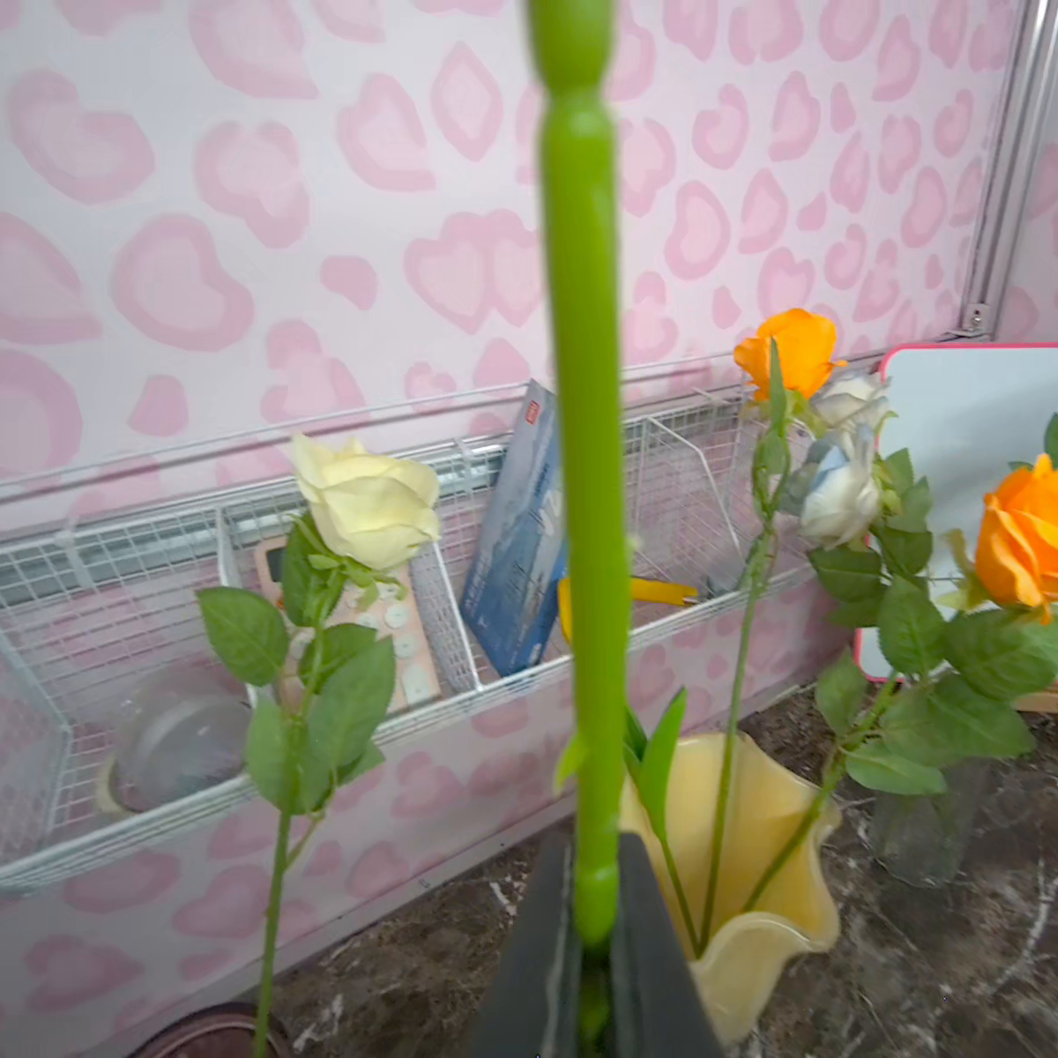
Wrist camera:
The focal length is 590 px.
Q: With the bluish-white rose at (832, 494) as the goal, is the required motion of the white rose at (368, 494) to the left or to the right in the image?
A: right
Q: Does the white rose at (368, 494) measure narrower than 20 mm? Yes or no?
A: no
